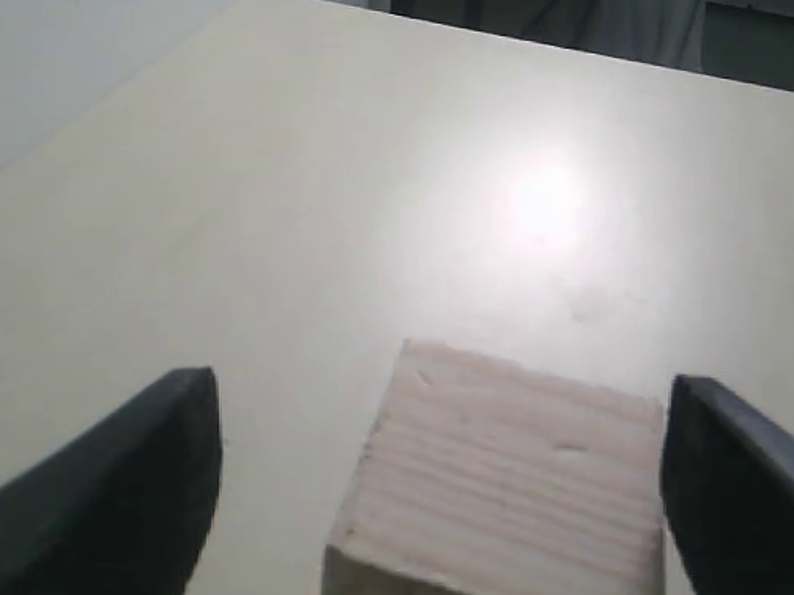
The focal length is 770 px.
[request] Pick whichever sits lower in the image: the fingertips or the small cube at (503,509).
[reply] The small cube at (503,509).
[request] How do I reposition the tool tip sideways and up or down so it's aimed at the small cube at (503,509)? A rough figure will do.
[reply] Right by 7 mm and down by 8 mm.
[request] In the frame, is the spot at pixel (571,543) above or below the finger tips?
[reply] Below.
